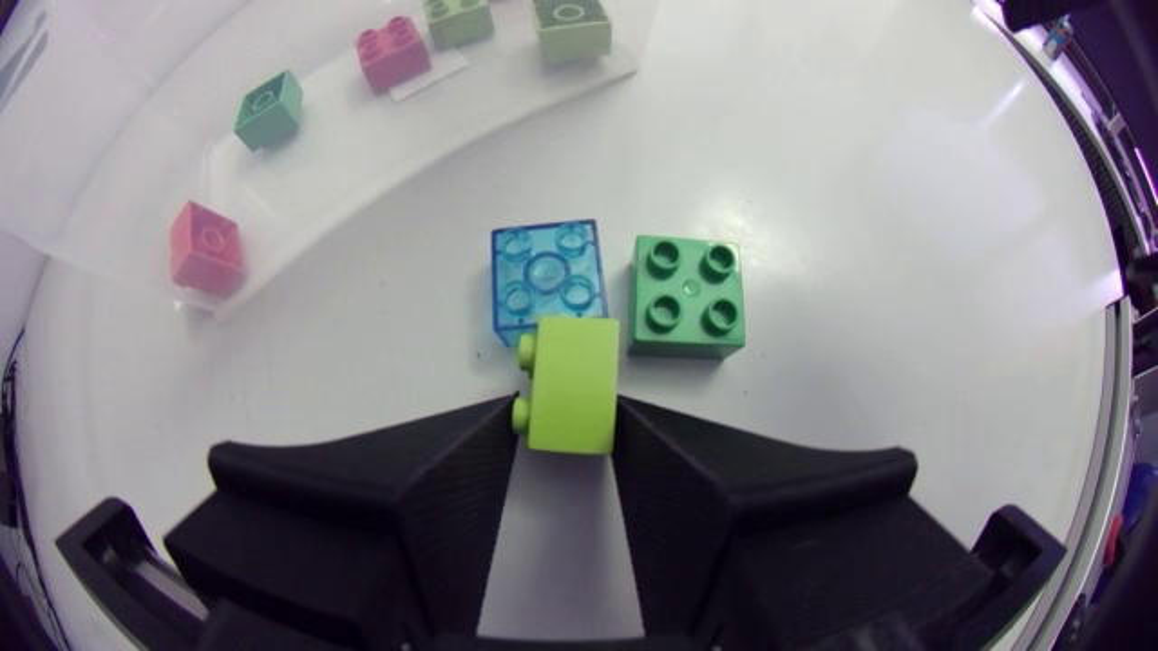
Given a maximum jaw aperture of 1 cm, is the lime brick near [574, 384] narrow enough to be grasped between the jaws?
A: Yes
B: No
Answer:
B: No
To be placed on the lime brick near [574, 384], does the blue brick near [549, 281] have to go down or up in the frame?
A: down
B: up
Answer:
A: down
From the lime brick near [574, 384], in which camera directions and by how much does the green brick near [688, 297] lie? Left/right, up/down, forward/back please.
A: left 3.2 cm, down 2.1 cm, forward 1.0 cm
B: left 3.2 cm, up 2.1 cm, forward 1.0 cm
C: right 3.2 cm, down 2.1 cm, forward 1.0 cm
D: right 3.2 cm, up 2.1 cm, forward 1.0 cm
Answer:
D: right 3.2 cm, up 2.1 cm, forward 1.0 cm
